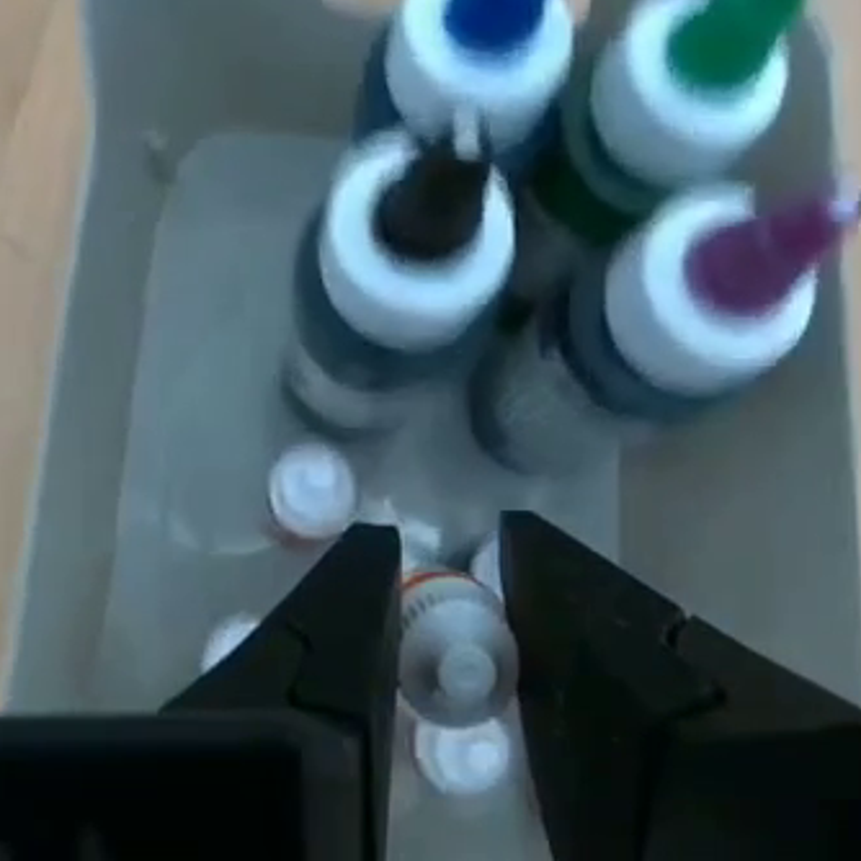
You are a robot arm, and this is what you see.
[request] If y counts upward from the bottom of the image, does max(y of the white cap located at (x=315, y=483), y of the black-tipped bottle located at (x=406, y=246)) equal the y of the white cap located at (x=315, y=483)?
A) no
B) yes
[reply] A)
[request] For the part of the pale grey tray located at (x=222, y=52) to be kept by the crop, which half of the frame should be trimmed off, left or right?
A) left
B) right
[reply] B)
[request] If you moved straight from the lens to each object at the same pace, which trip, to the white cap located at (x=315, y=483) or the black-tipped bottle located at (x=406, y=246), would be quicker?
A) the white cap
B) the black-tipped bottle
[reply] B)
